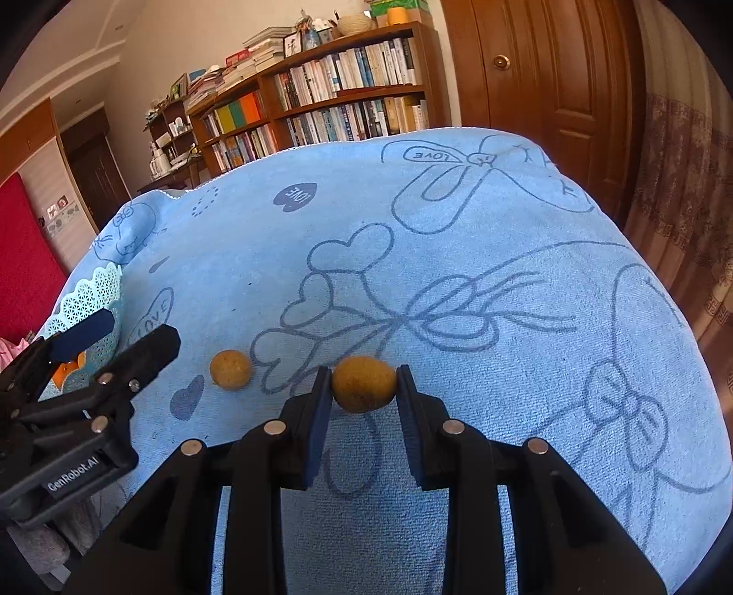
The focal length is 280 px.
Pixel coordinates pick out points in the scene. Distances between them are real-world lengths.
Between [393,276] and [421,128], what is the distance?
1.015 m

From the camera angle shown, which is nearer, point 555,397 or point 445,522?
point 445,522

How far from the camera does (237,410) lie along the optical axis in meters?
0.154

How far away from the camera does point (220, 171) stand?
1697 mm

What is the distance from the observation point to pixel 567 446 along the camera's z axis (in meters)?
0.100

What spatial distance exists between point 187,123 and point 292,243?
8.128 ft

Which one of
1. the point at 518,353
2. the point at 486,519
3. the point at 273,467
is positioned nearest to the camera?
the point at 486,519

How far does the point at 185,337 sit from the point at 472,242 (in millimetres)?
258

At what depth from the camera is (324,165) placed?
398 mm

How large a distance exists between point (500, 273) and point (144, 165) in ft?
14.458

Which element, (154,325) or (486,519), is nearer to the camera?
(486,519)

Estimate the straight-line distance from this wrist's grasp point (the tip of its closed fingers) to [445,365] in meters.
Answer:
0.050

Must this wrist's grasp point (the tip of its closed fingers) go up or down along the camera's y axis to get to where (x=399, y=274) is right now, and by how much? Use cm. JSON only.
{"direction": "up", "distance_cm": 5.7}

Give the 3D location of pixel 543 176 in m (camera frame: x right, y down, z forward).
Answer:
(0.216, -0.152, 0.266)

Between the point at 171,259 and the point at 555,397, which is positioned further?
the point at 171,259

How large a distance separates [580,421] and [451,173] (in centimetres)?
27.8

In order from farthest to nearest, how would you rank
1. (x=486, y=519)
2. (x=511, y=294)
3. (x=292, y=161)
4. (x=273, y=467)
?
(x=292, y=161) > (x=511, y=294) > (x=273, y=467) > (x=486, y=519)

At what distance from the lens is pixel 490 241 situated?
213mm

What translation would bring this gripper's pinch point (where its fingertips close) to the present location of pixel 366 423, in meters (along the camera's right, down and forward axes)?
(0.000, 0.026, 0.007)

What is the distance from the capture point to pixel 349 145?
1.351 ft

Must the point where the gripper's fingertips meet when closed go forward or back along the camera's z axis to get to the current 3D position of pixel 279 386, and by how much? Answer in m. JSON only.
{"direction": "forward", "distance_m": 0.033}

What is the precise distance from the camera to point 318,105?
1.051 m

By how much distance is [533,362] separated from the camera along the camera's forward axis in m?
0.138

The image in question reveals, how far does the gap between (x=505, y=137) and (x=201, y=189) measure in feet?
1.824

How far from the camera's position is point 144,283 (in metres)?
0.289

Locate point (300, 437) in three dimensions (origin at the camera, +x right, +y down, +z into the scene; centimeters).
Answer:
(-1.9, 4.1, 7.6)

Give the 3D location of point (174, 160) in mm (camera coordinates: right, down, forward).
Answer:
(-1531, -1142, 1686)
